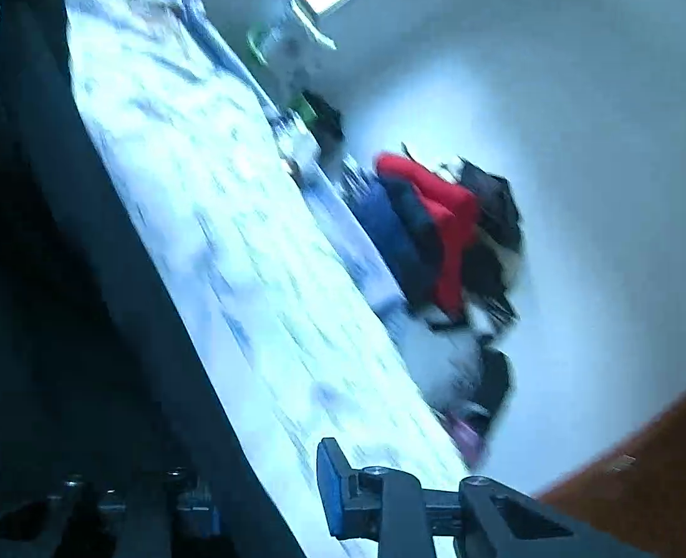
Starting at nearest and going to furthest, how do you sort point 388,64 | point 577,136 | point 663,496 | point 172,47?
point 172,47 → point 663,496 → point 577,136 → point 388,64

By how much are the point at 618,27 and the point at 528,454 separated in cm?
248.5

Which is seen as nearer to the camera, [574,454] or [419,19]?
[574,454]

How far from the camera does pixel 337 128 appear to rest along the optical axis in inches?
98.20

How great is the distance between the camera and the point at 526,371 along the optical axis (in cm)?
200.3

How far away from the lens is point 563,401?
6.257ft

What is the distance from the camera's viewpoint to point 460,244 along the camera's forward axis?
1.785m

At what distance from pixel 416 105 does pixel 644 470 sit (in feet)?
7.103

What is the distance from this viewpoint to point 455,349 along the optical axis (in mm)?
1842

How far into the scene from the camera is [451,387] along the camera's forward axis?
181.4cm

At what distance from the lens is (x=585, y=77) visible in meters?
2.157

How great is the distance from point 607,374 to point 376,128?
5.700 ft

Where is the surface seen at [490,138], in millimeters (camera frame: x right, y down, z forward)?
(776, -745, 2277)

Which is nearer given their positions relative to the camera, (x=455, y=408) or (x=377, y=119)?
(x=455, y=408)

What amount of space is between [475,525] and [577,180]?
7.768ft

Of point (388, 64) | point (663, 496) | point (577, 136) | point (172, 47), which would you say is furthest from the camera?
point (388, 64)

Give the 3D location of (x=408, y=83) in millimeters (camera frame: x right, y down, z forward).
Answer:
(397, -1138, 2522)

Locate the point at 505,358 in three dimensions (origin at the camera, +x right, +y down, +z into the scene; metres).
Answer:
(0.740, 0.337, 1.995)

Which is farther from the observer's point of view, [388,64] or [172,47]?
[388,64]

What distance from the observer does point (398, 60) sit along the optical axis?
101.44 inches

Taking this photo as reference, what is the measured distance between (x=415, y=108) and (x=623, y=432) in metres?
1.954

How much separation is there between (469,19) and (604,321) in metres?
1.902

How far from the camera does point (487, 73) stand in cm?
236.3
